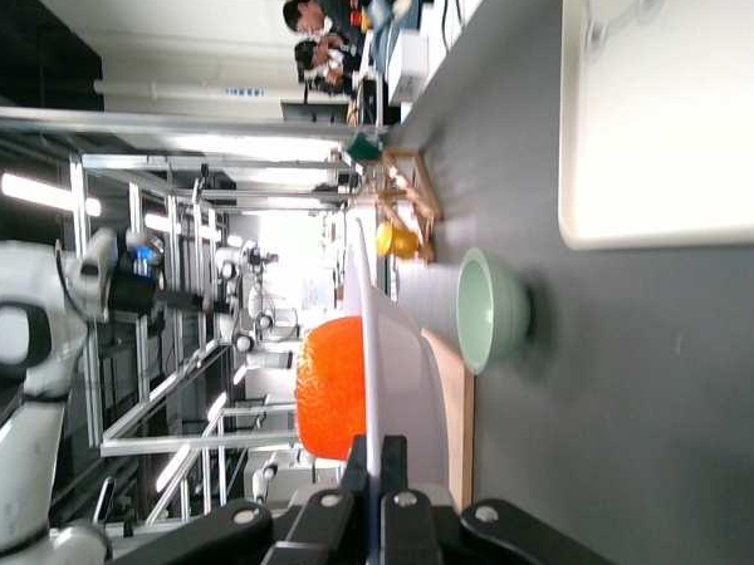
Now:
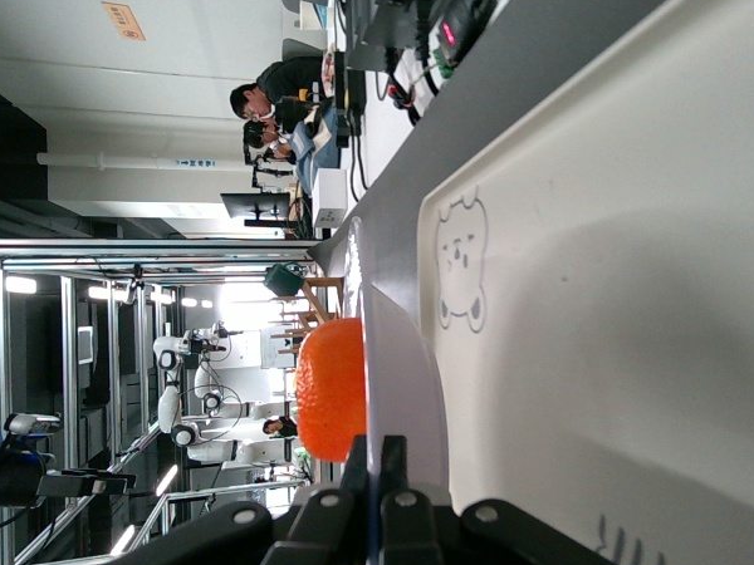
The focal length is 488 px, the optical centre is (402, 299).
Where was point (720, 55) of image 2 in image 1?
out of view
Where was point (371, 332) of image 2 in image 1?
moved
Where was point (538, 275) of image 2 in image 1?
out of view
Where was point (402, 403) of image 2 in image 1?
moved
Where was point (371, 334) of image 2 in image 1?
moved
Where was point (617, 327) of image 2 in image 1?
out of view
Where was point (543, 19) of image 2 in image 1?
out of view
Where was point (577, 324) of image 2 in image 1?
out of view
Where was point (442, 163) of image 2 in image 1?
out of view
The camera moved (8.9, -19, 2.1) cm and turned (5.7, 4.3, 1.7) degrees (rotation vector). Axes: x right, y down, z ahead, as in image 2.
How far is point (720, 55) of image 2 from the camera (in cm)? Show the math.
Same point in image 1: out of view, so can't triangulate
Estimated depth ≈ 14.6 cm
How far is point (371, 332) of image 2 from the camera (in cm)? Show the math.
Same point in image 1: it moved, so can't triangulate
Estimated depth ≈ 17.7 cm
